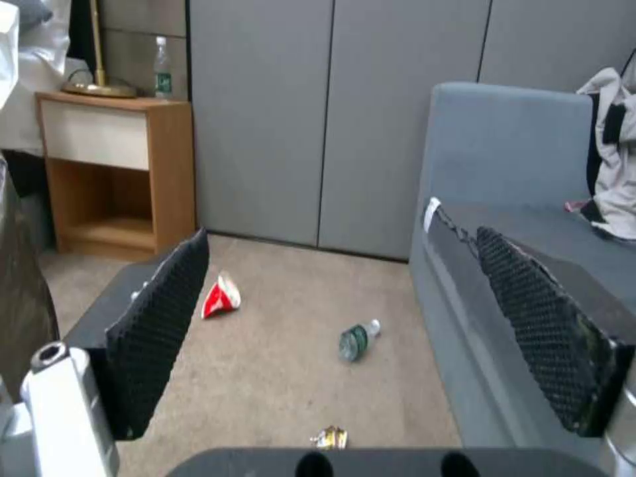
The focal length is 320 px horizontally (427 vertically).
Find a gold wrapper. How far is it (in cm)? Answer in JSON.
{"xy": [332, 438], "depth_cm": 63.4}
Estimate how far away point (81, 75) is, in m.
1.198
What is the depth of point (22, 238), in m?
0.193
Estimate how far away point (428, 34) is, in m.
1.172
